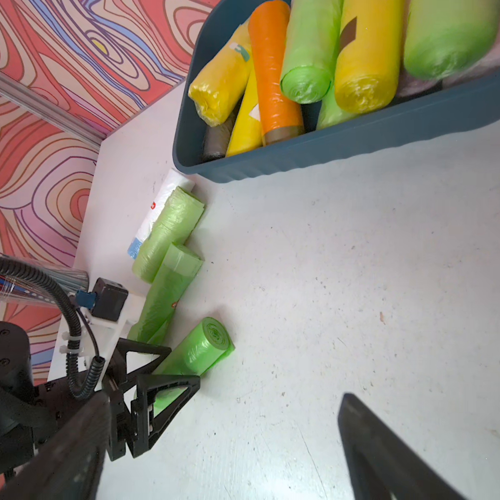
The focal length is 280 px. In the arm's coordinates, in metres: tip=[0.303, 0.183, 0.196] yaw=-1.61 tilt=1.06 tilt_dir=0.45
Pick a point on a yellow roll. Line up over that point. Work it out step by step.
Yellow roll: pixel (371, 38)
Spot straight below the gripper: (371, 394)
Error right in the image: about 0.066 m
Error up in the image: about 0.227 m
Image right, in the arm's axes = (cos(yaw), sin(yaw)) = (cos(-1.61), sin(-1.61)) = (-0.039, -0.999)
Image up, in the arm's axes = (-sin(yaw), cos(yaw)) = (0.999, -0.039)
Move = error right * image right + error up * image up = 0.066 * (-0.039, -0.999) + 0.227 * (0.999, -0.039) = (0.224, -0.075) m
Goal = tip + move = (0.303, 0.183) + (0.224, -0.075) = (0.527, 0.108) m
Length of the move = sqrt(0.224^2 + (-0.075)^2) = 0.236 m
Lined up before the move (within 0.02 m)? 0.236 >= 0.02, so no
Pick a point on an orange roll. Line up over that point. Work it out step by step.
Orange roll: pixel (279, 111)
Spot straight below the gripper: (371, 394)
Error right in the image: about -0.026 m
Error up in the image: about 0.249 m
Image right, in the arm's axes = (cos(yaw), sin(yaw)) = (cos(-1.61), sin(-1.61)) = (-0.039, -0.999)
Image up, in the arm's axes = (-sin(yaw), cos(yaw)) = (0.999, -0.039)
Move = error right * image right + error up * image up = -0.026 * (-0.039, -0.999) + 0.249 * (0.999, -0.039) = (0.250, 0.016) m
Goal = tip + move = (0.303, 0.183) + (0.250, 0.016) = (0.553, 0.199) m
Length of the move = sqrt(0.250^2 + 0.016^2) = 0.251 m
Lined up before the move (within 0.02 m)? 0.251 >= 0.02, so no
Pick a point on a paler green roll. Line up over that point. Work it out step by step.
Paler green roll: pixel (176, 221)
Spot straight below the gripper: (371, 394)
Error right in the image: about -0.207 m
Error up in the image: about 0.200 m
Image right, in the arm's axes = (cos(yaw), sin(yaw)) = (cos(-1.61), sin(-1.61)) = (-0.039, -0.999)
Image up, in the arm's axes = (-sin(yaw), cos(yaw)) = (0.999, -0.039)
Move = error right * image right + error up * image up = -0.207 * (-0.039, -0.999) + 0.200 * (0.999, -0.039) = (0.208, 0.199) m
Goal = tip + move = (0.303, 0.183) + (0.208, 0.199) = (0.511, 0.382) m
Length of the move = sqrt(0.208^2 + 0.199^2) = 0.288 m
Lined up before the move (within 0.02 m)? 0.288 >= 0.02, so no
